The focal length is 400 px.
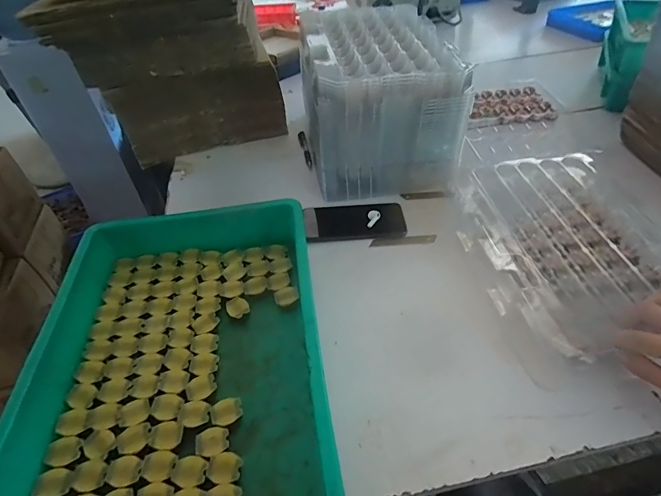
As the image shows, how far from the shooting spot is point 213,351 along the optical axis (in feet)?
1.486

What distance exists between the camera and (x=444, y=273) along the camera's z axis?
54.0 cm

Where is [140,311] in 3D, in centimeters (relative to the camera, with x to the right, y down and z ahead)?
(-23.6, 7.9, 49.6)

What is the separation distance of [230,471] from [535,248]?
1.476 ft

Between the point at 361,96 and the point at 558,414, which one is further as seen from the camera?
the point at 361,96

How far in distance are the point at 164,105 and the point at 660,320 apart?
77.9 centimetres

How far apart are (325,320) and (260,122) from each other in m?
0.480

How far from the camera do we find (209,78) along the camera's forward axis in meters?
0.719

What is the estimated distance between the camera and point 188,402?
0.408m

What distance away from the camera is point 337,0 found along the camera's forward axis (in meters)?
1.635

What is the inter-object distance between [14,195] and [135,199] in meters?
0.521

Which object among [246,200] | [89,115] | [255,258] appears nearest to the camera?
[255,258]

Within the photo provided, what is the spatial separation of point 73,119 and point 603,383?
164.5 centimetres

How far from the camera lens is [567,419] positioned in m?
0.403

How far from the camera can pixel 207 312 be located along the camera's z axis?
1.616 feet

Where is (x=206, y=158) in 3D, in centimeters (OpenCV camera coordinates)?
(-24.9, -17.9, 80.3)

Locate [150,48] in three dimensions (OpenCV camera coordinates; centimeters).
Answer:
(-30.1, -33.3, 66.7)

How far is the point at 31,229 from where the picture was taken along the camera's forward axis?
1.143 meters

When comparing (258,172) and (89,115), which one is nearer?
(258,172)

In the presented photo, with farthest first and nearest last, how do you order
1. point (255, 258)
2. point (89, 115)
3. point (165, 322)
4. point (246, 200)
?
point (89, 115) > point (246, 200) > point (255, 258) > point (165, 322)

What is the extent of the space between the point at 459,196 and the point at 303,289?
315mm

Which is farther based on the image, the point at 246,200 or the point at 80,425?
the point at 246,200

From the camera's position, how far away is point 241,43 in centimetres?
68.7
